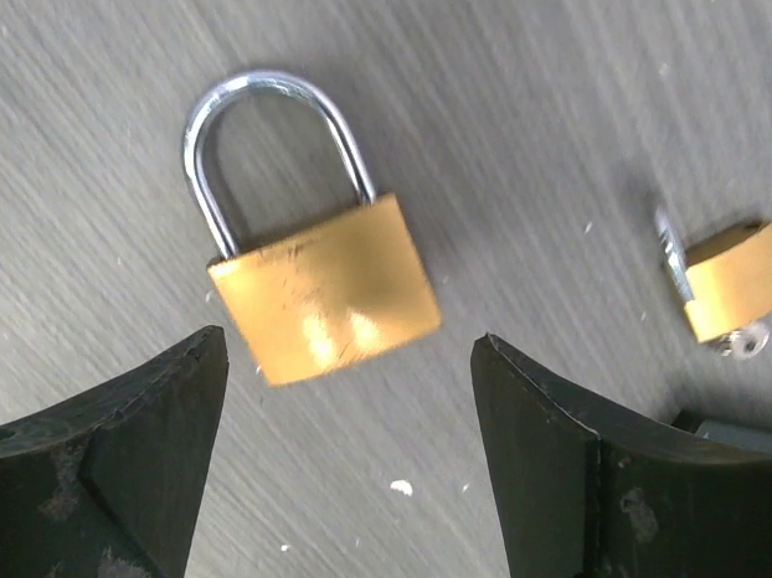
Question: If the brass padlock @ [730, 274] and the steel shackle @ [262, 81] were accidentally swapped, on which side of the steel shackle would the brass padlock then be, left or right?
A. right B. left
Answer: B.

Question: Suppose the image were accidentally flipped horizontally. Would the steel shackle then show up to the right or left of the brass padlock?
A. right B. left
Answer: A.

